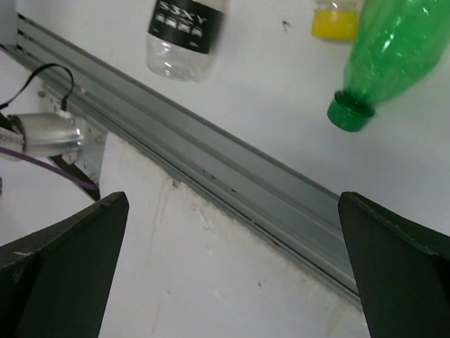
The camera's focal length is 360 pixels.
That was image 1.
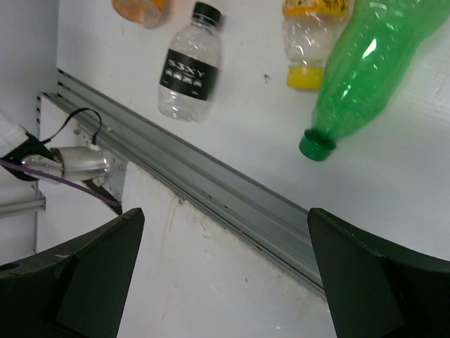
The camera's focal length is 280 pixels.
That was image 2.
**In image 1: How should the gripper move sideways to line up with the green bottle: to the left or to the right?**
right

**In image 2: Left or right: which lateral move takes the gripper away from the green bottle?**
left

